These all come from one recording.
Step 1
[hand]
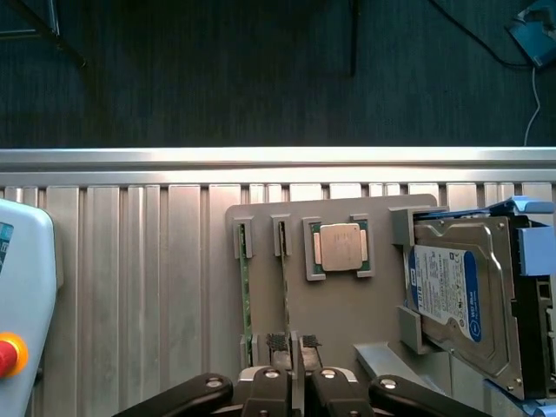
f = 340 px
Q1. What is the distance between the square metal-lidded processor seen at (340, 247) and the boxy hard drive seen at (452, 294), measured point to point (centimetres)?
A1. 10.4 cm

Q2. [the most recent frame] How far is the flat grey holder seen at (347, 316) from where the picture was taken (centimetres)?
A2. 32.9 cm

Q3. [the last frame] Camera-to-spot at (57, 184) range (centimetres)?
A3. 33.2 cm

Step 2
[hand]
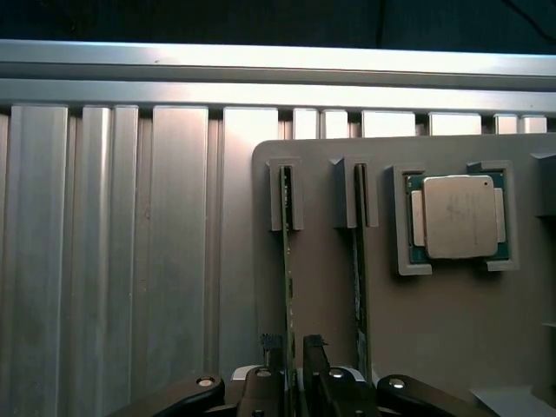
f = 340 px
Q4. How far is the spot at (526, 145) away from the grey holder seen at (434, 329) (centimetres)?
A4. 11.7 cm

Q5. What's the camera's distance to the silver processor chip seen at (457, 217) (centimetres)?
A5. 17.5 cm

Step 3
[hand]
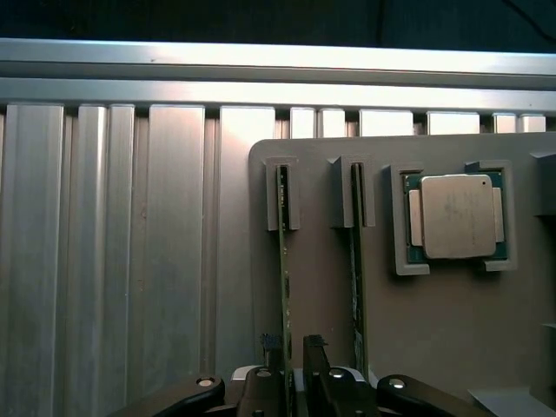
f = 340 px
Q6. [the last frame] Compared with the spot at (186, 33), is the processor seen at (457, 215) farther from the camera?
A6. no

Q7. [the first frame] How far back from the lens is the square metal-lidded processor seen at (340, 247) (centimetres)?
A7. 31.8 cm

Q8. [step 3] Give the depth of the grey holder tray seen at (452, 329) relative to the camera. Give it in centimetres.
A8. 18.5 cm

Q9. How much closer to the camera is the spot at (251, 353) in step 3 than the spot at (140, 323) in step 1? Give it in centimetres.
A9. 14.3 cm

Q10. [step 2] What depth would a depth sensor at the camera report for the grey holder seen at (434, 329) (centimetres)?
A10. 18.6 cm

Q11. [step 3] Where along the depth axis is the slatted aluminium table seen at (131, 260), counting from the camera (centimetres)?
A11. 18.9 cm

